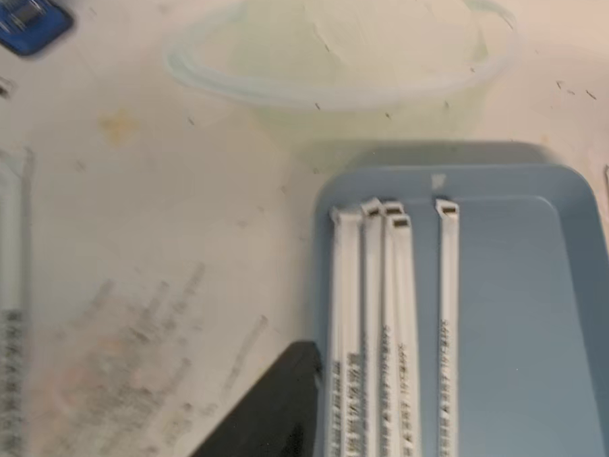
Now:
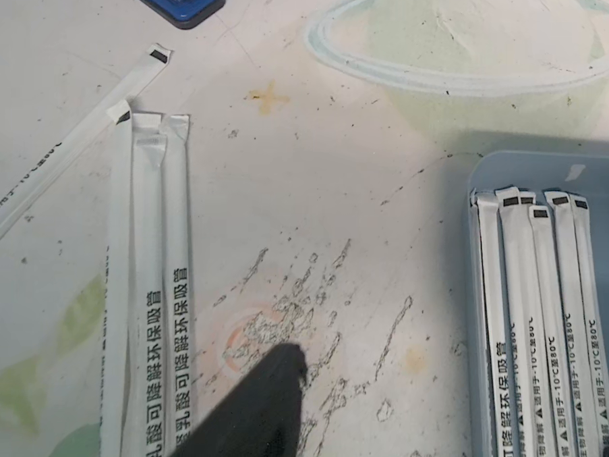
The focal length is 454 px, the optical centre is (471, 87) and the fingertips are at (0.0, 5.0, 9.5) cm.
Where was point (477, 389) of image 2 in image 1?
[325, 400]
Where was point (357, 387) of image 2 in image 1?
[203, 410]
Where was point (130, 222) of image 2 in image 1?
out of view
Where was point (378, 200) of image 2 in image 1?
[236, 222]
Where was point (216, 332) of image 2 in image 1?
[53, 370]
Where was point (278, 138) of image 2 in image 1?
[129, 167]
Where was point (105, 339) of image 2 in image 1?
out of view
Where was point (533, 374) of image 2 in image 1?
[383, 380]
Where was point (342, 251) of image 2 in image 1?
[194, 277]
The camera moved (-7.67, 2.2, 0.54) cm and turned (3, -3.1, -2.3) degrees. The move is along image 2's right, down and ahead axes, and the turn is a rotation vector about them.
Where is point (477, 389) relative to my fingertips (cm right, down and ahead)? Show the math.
Match in image 1: (325, 400)
Lens distortion: small
Corrected for the turn = (325, 400) rotated by (-3, 3.1, 2.3) degrees = (334, 425)
Shift in x = 334 - 477 = -143 px
Pixels from centre = 334 - 471 = -137 px
Depth = (focal length × move right - pixels from centre × move ahead) / shift = (454 × (-7.67) - (-137) × 0.54) / (-143) = (-3482.18 - (-73.98)) / (-143) = -3408.2 / (-143) = 23.8 cm
Right of the camera ≈ 0.3 cm
Down from the camera ≈ 14.8 cm
From the fingertips = (right, down, depth) - fingertips = (0.3, 14.8, 23.8) - (0.0, 5.0, 9.5) = (0.3, 9.8, 14.3) cm
Would the fingertips close on that exact spot? no
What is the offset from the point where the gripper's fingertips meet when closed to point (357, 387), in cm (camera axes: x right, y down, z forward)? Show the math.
Match in image 1: (203, 410)
Lens distortion: small
Corrected for the turn = (203, 410) rotated by (-3, 3.1, 2.3) degrees = (213, 425)
Shift in x = 213 - 357 = -144 px
Pixels from centre = 213 - 471 = -258 px
Depth = (focal length × move right - pixels from centre × move ahead) / shift = (454 × (-7.67) - (-258) × 0.54) / (-144) = (-3482.18 - (-139.32)) / (-144) = -3342.86 / (-144) = 23.2 cm
Right of the camera ≈ -5.8 cm
Down from the camera ≈ 14.3 cm
From the fingertips = (right, down, depth) - fingertips = (-5.8, 14.3, 23.2) - (0.0, 5.0, 9.5) = (-5.8, 9.3, 13.7) cm
Would the fingertips close on that exact spot? no
